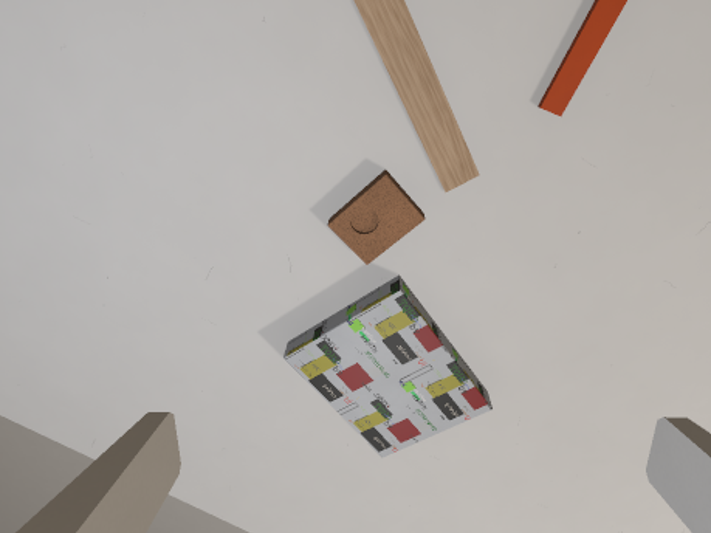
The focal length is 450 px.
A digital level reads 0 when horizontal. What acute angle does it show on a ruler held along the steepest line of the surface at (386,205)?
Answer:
roughly 0 deg
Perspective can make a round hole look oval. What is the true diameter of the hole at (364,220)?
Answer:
roughly 1 inch
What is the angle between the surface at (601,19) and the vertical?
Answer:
roughly 90 deg
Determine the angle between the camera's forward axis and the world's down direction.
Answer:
roughly 27 deg
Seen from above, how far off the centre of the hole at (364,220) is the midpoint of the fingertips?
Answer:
roughly 3 inches
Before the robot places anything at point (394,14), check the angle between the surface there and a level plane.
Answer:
roughly 0 deg
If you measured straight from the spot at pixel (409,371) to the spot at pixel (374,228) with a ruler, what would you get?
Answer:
roughly 7 inches
